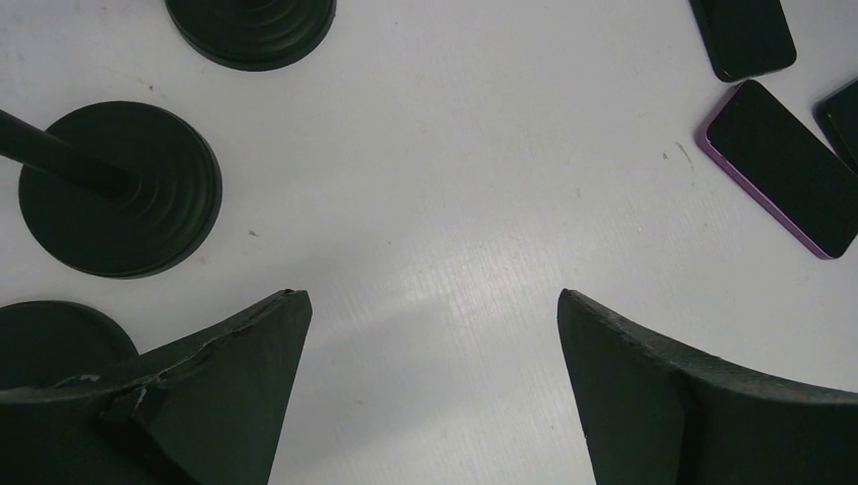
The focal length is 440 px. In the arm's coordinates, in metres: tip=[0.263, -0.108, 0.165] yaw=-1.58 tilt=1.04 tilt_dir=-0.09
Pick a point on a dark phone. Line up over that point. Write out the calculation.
Dark phone: pixel (835, 111)
Going straight down, the gripper lands at: (402, 307)
Gap right in the image ≈ 0.343 m
Gap up in the image ≈ 0.157 m
Image right, in the arm's axes = (cos(yaw), sin(yaw)) = (cos(-1.58), sin(-1.58)) = (-0.009, -1.000)
Image up, in the arm's axes = (-sin(yaw), cos(yaw)) = (1.000, -0.009)
Move = gap right × image right + gap up × image up = 0.343 × (-0.009, -1.000) + 0.157 × (1.000, -0.009) = (0.154, -0.344) m
New position = tip + move = (0.263, -0.108) + (0.154, -0.344) = (0.417, -0.452) m
Length of the move = √(0.154² + (-0.344)²) = 0.377 m
Already lined up (within 0.02 m)? 0.377 ≥ 0.02, so no
